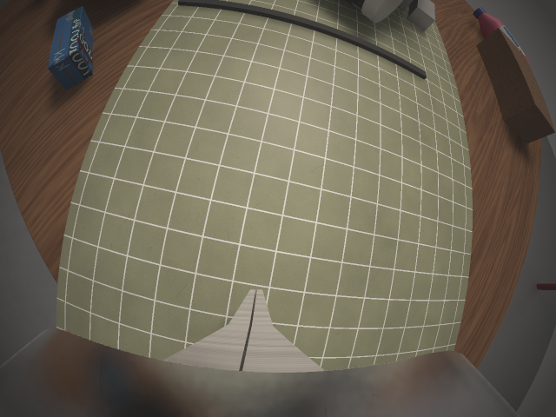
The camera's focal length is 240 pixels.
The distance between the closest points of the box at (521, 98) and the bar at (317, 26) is 180 mm.
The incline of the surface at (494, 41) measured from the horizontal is 90 deg.
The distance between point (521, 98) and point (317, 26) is 300 mm.
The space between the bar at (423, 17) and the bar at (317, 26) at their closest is 97 mm.
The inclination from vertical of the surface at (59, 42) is 90 deg.
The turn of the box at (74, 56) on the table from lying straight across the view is 66 deg.
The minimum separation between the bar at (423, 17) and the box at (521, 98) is 134 mm.
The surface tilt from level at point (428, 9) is 1 deg.
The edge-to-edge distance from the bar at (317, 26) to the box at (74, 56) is 79 mm.
